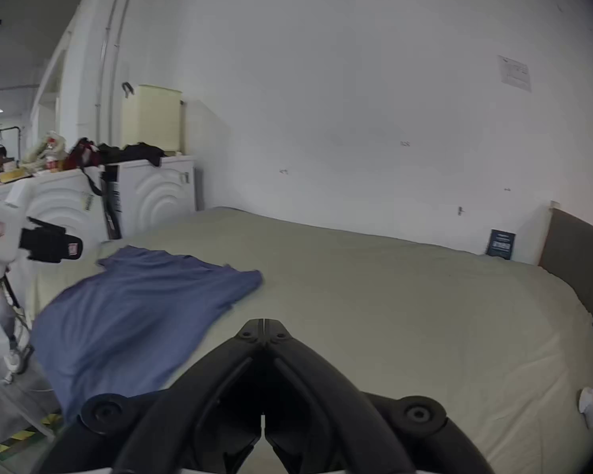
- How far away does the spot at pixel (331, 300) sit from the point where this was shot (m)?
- ~0.583 metres
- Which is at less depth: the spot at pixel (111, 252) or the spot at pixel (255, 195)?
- the spot at pixel (111, 252)
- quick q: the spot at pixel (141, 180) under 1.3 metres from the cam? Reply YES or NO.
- YES
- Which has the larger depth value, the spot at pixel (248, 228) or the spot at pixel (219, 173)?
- the spot at pixel (219, 173)
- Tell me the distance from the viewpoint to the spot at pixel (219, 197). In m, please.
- ~1.497 metres
